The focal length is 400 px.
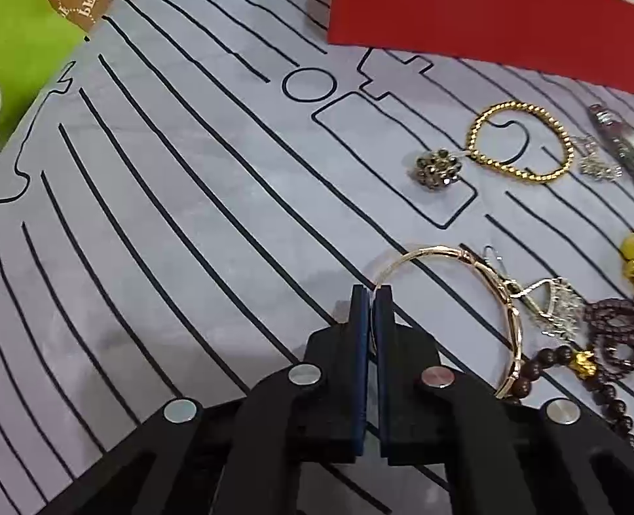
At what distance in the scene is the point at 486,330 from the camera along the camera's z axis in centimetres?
13.5

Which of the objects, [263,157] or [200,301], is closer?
[200,301]

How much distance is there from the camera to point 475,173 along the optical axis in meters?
0.162

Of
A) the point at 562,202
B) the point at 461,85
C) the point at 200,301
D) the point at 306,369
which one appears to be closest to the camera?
the point at 306,369

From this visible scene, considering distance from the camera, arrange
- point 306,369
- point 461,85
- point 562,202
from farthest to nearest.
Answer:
point 461,85
point 562,202
point 306,369

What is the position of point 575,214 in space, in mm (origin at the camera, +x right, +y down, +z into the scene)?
(116, -16, 154)

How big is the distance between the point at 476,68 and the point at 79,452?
0.253 meters

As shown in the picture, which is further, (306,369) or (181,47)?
(181,47)

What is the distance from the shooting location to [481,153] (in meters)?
0.162

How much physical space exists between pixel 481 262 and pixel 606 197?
8.4cm

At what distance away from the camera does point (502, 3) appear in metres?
0.153

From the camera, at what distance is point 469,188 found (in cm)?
15.8

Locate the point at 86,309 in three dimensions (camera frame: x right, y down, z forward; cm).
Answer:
(-8.5, 2.2, 13.1)

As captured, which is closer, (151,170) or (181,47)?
(151,170)

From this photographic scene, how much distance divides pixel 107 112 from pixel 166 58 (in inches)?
1.72

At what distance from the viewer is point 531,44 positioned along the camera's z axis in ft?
0.569

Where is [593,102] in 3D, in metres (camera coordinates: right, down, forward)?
(0.163, -0.087, 0.184)

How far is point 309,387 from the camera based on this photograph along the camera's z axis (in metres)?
0.080

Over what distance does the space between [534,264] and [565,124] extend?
9.1cm

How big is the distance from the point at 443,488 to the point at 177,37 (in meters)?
0.239

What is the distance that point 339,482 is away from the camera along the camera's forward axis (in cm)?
11.4

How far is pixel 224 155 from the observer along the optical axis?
0.159m

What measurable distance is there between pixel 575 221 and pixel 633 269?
0.037 metres
